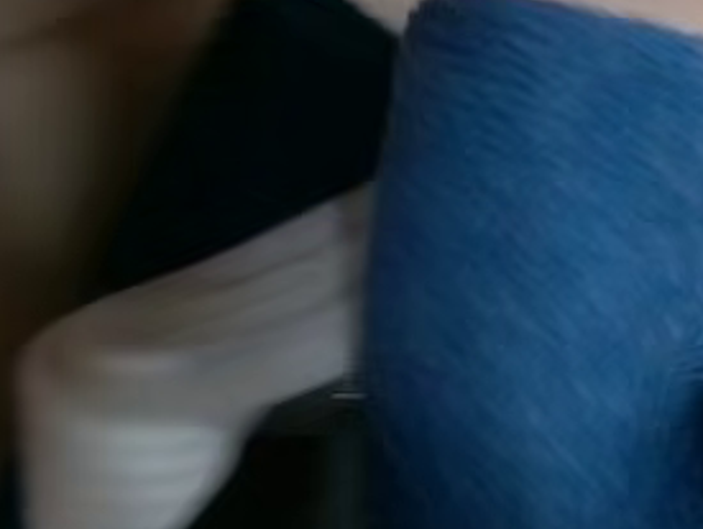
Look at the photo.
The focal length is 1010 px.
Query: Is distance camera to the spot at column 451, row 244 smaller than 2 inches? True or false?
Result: False
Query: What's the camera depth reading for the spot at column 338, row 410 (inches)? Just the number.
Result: 3.3
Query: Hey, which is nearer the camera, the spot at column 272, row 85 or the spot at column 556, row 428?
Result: spot at column 556, row 428
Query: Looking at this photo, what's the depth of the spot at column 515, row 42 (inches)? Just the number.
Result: 3.6
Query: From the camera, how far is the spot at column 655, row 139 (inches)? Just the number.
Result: 3.6
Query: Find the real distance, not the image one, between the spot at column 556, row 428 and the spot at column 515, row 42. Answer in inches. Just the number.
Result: 1.4
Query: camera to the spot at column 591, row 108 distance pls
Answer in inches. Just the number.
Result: 3.6
